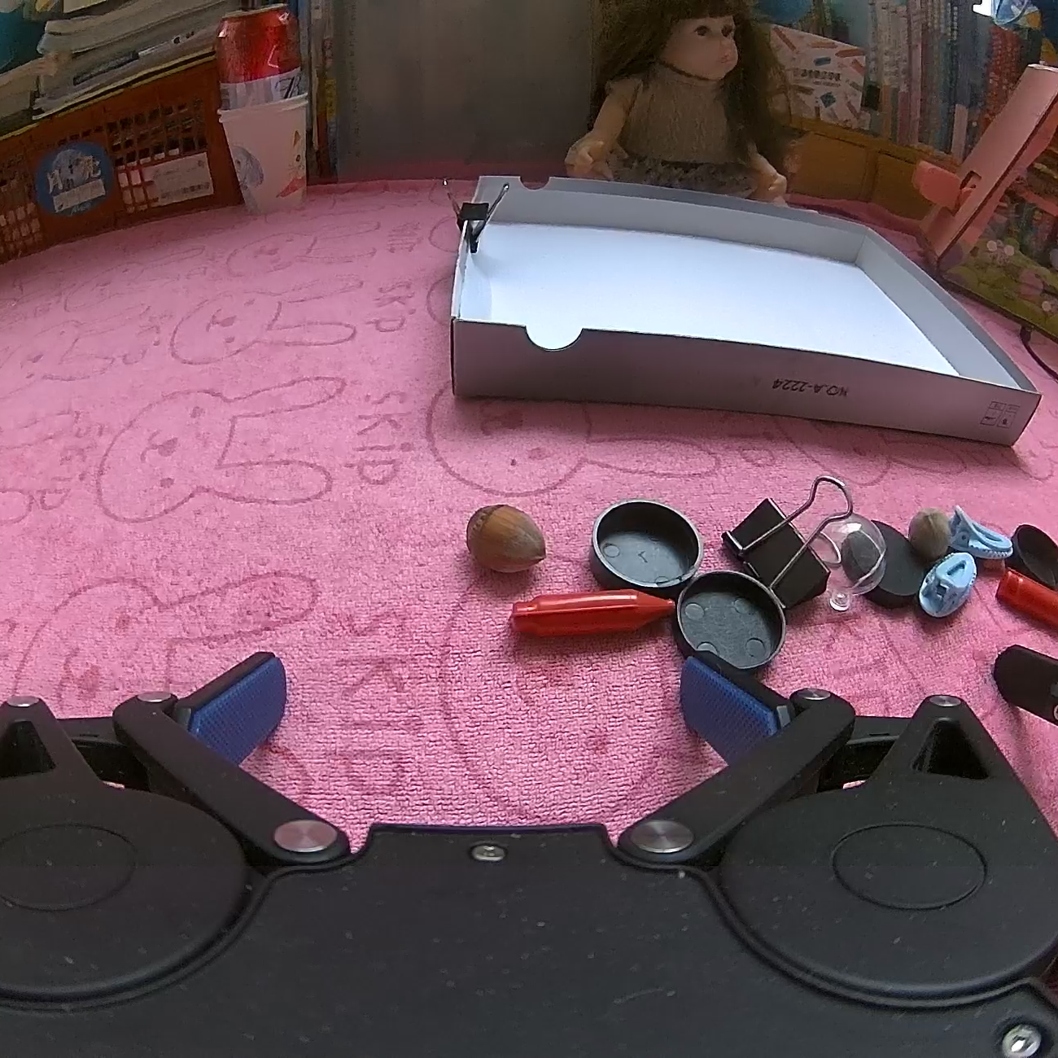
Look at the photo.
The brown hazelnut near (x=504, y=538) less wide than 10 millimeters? no
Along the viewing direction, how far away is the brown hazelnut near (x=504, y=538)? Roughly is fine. approximately 17 centimeters
